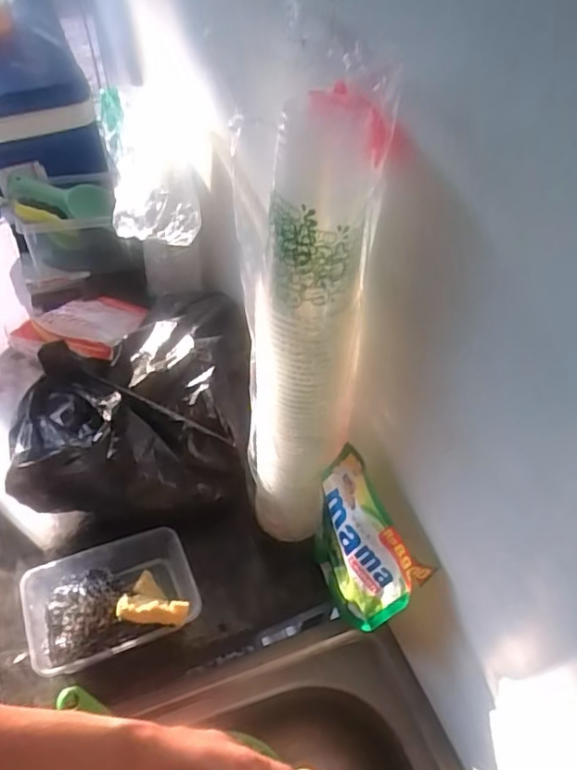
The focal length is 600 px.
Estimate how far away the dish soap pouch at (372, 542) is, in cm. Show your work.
Edges: (323, 478), (405, 609)
Physical size ≈ 16.2 cm
Apparent size = √((405 − 323)² + (609 − 478)²) = 155 px
Distance from the camera = focal length × physical size ÷ apparent size = 600 × 16.2 ÷ 155 = 62.7 cm
